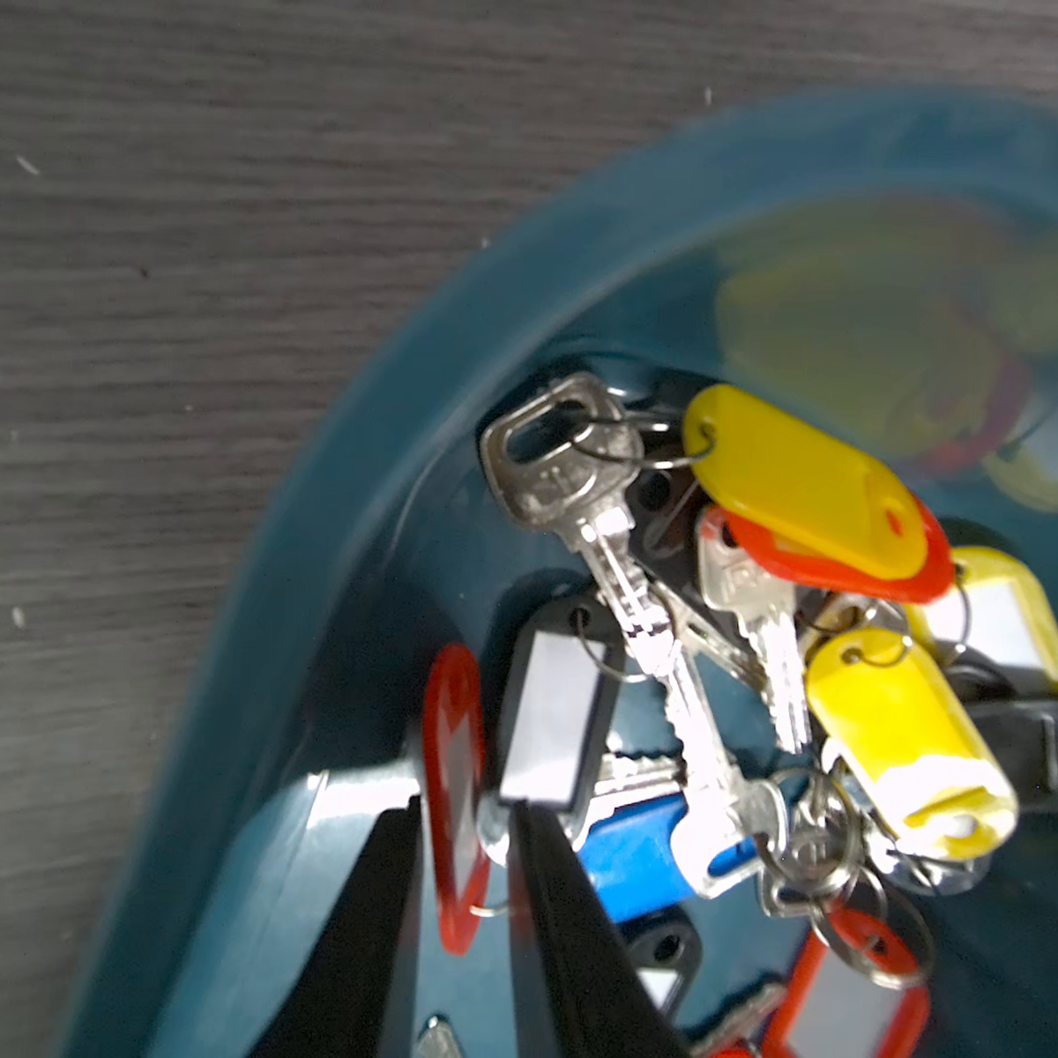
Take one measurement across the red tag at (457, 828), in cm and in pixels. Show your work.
True size ≈ 5.2 cm
Edges: (448, 647), (464, 954)
Apparent size = √((464 − 448)² + (954 − 647)²) = 307 px
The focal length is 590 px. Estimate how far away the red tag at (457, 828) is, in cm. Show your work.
Distance from the camera = focal length × true size / apparent size = 590 × 5.2 / 307 = 10.0 cm
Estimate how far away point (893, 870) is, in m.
0.12
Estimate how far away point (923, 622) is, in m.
0.11
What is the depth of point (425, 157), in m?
0.09
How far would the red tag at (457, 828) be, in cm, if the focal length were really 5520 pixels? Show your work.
Distance from the camera = focal length × true size / apparent size = 5520 × 5.2 / 307 = 93.5 cm
